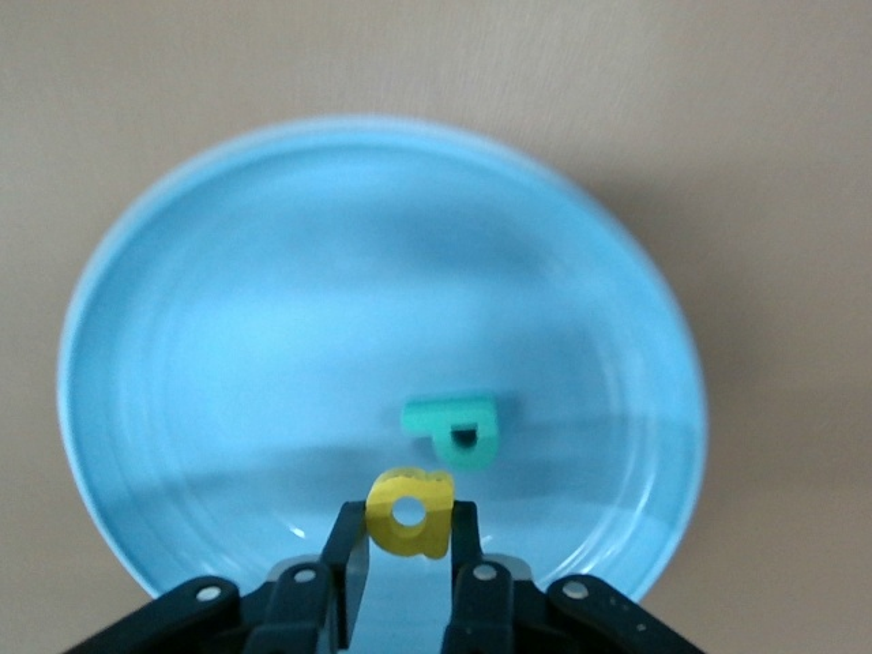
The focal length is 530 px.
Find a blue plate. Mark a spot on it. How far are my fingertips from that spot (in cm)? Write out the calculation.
Where the fingertips would meet: pixel (407, 532), depth ≈ 16.4 cm
Blue plate: pixel (205, 339), depth ≈ 16.8 cm
Forward = object depth - fingertip depth = 16.8 - 16.4 = 0.4 cm
Right of the fingertips ≈ -6.5 cm
Down from the fingertips ≈ -6.0 cm
Distance = √(forward² + right² + down²) = √(0.4² + (-6.5)² + (-6.0)²) = 8.9 cm
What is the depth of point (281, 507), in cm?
18.7
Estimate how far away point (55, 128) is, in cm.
15.8
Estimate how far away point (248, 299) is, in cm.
16.5
